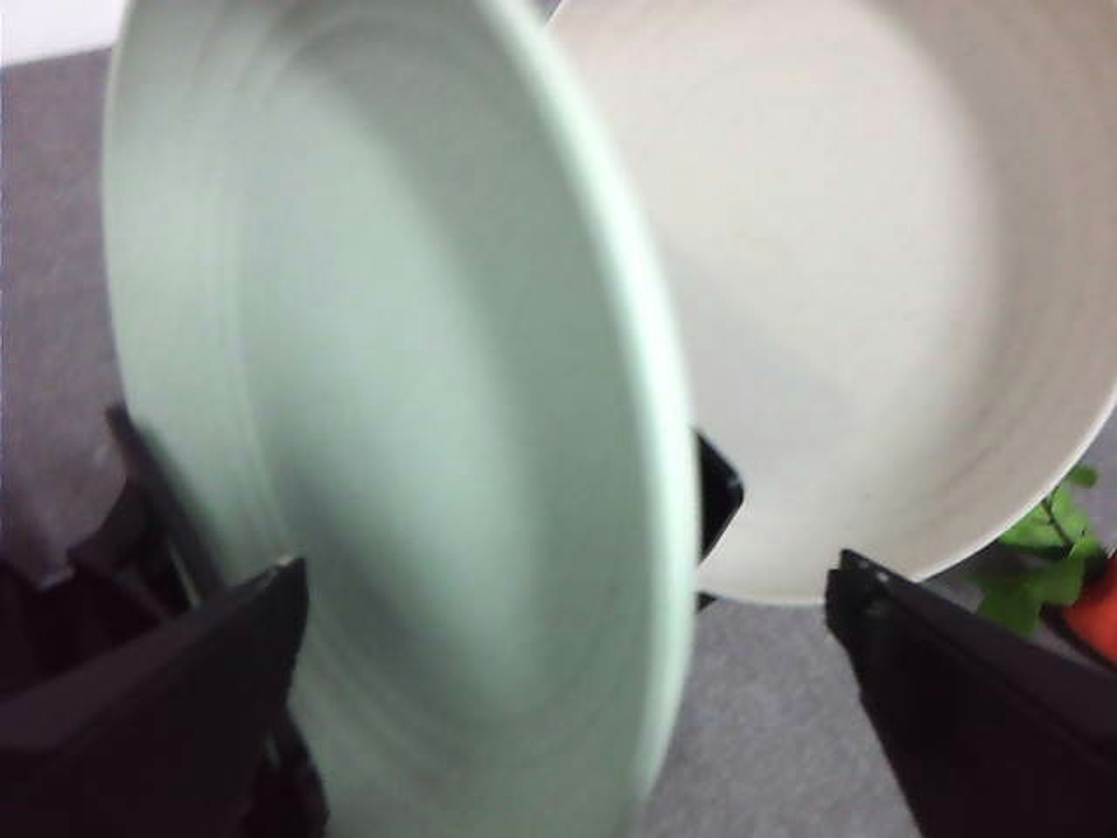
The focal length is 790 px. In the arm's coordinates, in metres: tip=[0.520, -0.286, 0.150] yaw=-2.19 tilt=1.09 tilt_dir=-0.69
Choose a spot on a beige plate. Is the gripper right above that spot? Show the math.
Beige plate: at (873, 262)
Spot straight below the gripper: (571, 580)
Gap right in the image ≈ 0.084 m
Gap up in the image ≈ 0.105 m
Image right, in the arm's axes = (cos(yaw), sin(yaw)) = (cos(-2.19), sin(-2.19)) = (-0.580, -0.814)
Image up, in the arm's axes = (-sin(yaw), cos(yaw)) = (0.814, -0.580)
Move = gap right · image right + gap up · image up = 0.084 · (-0.580, -0.814) + 0.105 · (0.814, -0.580) = (0.037, -0.129) m
New position = tip + move = (0.520, -0.286) + (0.037, -0.129) = (0.557, -0.415) m
Distance to move = √(0.037² + (-0.129)²) = 0.134 m
Lined up (within 0.02 m)? 0.134 ≥ 0.02, so no
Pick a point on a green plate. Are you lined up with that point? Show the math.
Green plate: at (386, 439)
Spot straight below the gripper: (571, 580)
Gap right in the image ≈ -0.036 m
Gap up in the image ≈ 0.037 m
Image right, in the arm's axes = (cos(yaw), sin(yaw)) = (cos(-2.19), sin(-2.19)) = (-0.580, -0.814)
Image up, in the arm's axes = (-sin(yaw), cos(yaw)) = (0.814, -0.580)
Move = gap right · image right + gap up · image up = -0.036 · (-0.580, -0.814) + 0.037 · (0.814, -0.580) = (0.051, 0.008) m
New position = tip + move = (0.520, -0.286) + (0.051, 0.008) = (0.571, -0.278) m
Distance to move = √(0.051² + 0.008²) = 0.052 m
Lined up (within 0.02 m)? 0.052 ≥ 0.02, so no
